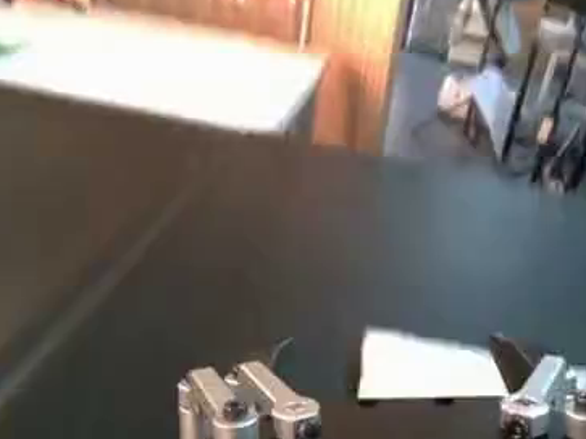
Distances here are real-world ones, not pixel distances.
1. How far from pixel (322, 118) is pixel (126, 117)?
~653 mm
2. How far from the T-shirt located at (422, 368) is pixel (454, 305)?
~70 mm
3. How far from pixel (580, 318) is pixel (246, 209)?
~266 mm
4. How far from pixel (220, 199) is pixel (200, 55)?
~537 mm
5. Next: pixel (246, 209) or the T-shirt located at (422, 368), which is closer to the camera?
the T-shirt located at (422, 368)
